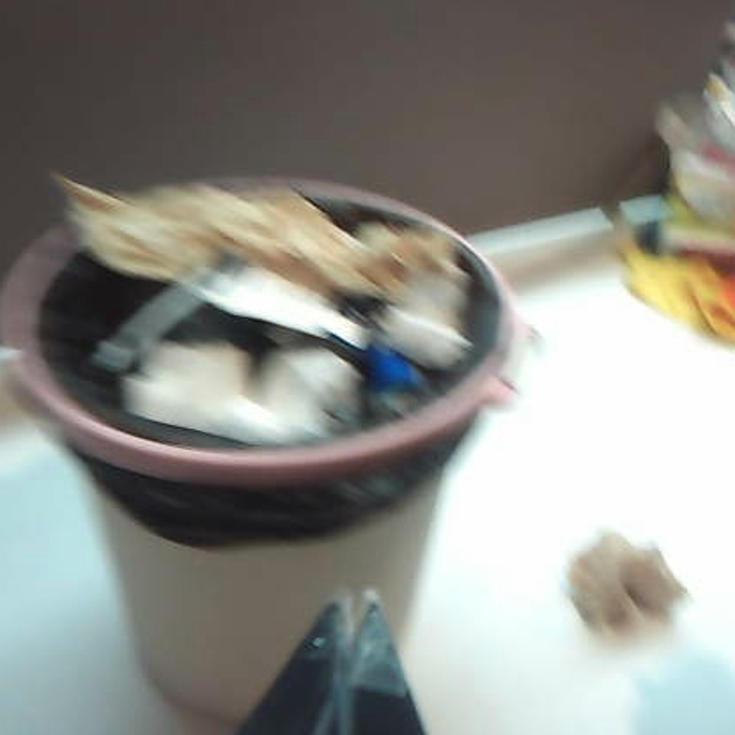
Would you mind estimating how wide the wad is?
(a) 8 centimeters
(b) 40 centimeters
(c) 13 centimeters
(d) 23 centimeters
a
Measure the wad at (626,581) to the trash can at (257,417), straight line.
(a) 23 centimeters
(b) 32 centimeters
(c) 46 centimeters
(d) 16 centimeters
b
Depth reading at the trash can?
(a) 19 centimeters
(b) 79 centimeters
(c) 162 centimeters
(d) 38 centimeters
d
